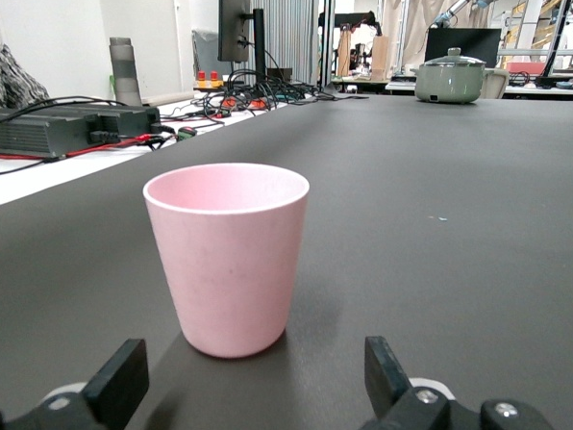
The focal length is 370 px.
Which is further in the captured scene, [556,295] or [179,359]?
[556,295]

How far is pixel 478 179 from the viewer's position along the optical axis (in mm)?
478

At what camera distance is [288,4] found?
274.7cm

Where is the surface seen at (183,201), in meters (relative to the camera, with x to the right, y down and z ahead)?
(-0.054, -0.007, 0.194)

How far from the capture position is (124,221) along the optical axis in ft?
1.118

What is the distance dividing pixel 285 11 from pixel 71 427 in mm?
3097

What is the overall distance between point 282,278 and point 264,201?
2.05 inches

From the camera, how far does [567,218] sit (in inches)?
14.05

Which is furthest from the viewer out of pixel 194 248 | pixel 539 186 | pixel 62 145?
pixel 62 145

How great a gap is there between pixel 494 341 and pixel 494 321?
0.062 ft

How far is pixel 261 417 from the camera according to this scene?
5.94 inches

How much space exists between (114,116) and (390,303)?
60.2 centimetres

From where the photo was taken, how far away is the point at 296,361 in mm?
181

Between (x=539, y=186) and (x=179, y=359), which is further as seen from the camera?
(x=539, y=186)

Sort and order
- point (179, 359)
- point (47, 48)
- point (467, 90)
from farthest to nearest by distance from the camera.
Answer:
1. point (47, 48)
2. point (467, 90)
3. point (179, 359)

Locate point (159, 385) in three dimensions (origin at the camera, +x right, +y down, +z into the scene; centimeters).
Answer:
(-5.8, 7.7, 16.6)

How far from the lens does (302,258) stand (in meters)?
0.281

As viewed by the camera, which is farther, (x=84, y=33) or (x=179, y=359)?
(x=84, y=33)

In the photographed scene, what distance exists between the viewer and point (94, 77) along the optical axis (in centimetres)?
264.1

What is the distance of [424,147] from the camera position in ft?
2.172

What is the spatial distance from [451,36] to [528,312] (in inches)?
128.62

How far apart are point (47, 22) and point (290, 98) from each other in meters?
1.826

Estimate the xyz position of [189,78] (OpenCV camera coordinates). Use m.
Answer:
(-0.690, -0.973, 2.661)
